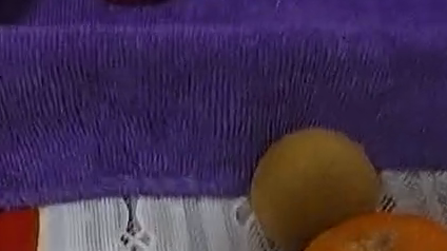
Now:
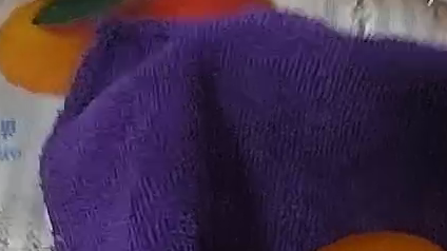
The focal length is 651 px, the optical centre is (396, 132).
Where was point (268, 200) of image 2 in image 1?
out of view
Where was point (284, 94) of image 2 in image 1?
out of view
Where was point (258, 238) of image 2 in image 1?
out of view
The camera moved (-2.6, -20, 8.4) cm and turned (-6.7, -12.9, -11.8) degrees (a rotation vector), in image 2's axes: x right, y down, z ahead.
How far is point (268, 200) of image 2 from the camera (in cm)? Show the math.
Same point in image 1: out of view, so can't triangulate
Depth by eye ≈ 14.1 cm
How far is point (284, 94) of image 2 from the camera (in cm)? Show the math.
Same point in image 1: out of view, so can't triangulate
Depth by eye ≈ 13.8 cm
